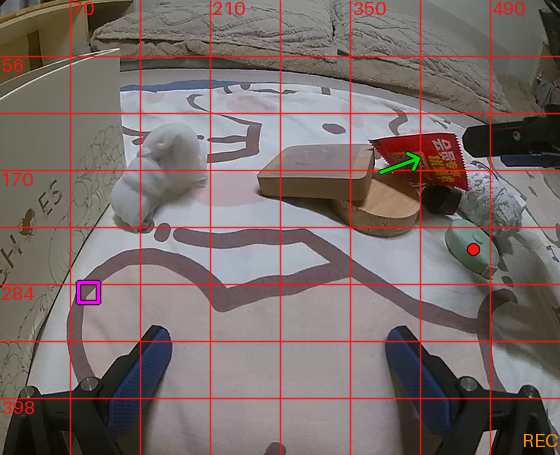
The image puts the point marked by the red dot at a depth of 14.3 cm.
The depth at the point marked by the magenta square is 10.8 cm.
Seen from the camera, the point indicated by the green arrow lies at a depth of 15.9 cm.
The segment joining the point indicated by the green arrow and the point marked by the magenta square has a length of 22.1 cm.
